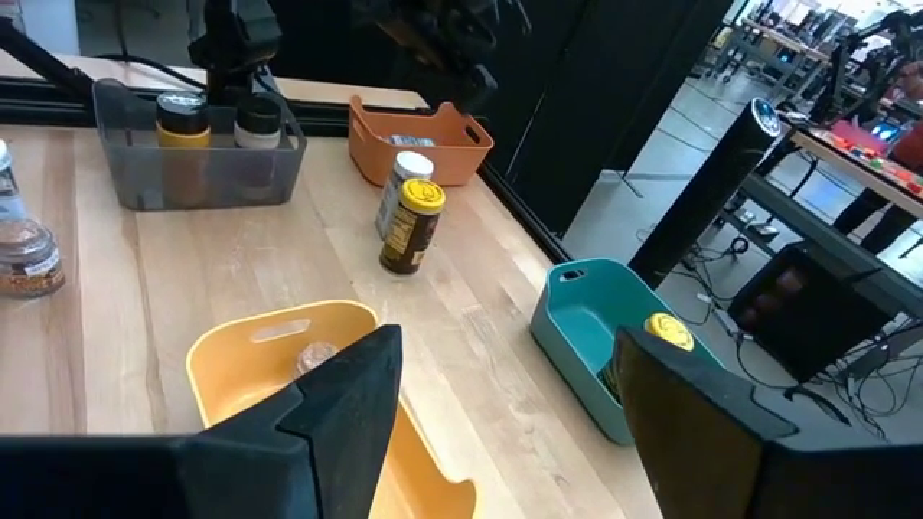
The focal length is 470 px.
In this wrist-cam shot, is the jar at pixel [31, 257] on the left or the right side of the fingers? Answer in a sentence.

The lateral correction needed for the jar at pixel [31, 257] is to the left.

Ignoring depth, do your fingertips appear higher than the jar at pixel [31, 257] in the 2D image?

No.

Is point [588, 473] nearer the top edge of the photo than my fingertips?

No.

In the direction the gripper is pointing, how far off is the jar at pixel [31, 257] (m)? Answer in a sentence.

Moving straight along its axis, the tool tip reaches the level of the jar at pixel [31, 257] after 0.241 m.

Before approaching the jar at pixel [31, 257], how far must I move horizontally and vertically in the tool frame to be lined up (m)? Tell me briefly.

It's 0.349 m to the left and 0.067 m down.

